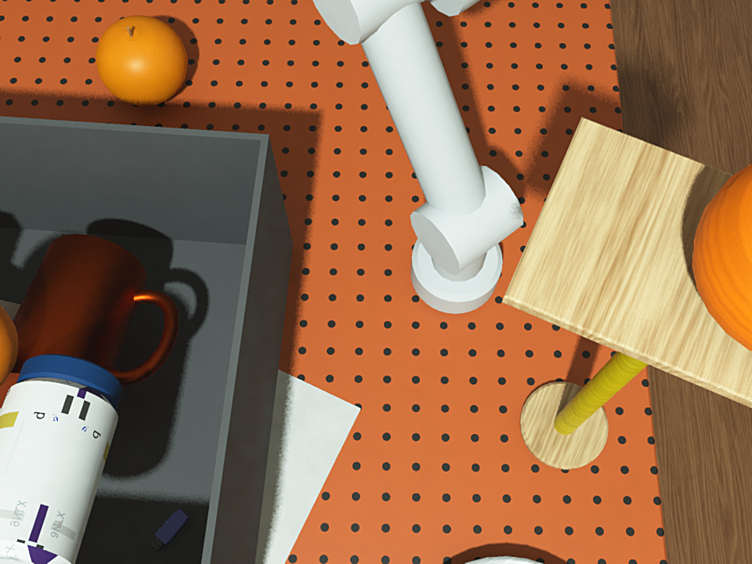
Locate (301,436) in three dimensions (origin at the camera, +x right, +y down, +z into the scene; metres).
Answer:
(-0.054, 0.114, 0.634)

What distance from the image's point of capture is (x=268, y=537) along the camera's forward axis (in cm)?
60.8

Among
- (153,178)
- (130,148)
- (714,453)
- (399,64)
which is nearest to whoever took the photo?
(399,64)

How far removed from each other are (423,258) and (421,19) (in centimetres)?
20.7

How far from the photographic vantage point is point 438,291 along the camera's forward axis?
0.639 metres

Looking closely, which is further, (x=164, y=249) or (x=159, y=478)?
(x=164, y=249)

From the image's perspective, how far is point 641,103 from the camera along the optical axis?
60.91 inches

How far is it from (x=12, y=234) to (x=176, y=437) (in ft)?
0.713

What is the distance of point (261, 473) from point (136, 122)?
12.65 inches

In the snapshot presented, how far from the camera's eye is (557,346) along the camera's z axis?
0.659 metres

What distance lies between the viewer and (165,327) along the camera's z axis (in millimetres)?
583

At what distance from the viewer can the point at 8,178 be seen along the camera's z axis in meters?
0.605

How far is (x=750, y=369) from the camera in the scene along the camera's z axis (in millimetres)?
334

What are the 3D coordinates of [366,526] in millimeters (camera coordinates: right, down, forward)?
(-7, 173, 611)

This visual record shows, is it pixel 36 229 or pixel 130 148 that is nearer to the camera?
pixel 130 148

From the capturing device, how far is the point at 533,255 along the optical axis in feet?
1.151

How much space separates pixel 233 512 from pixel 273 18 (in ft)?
1.496
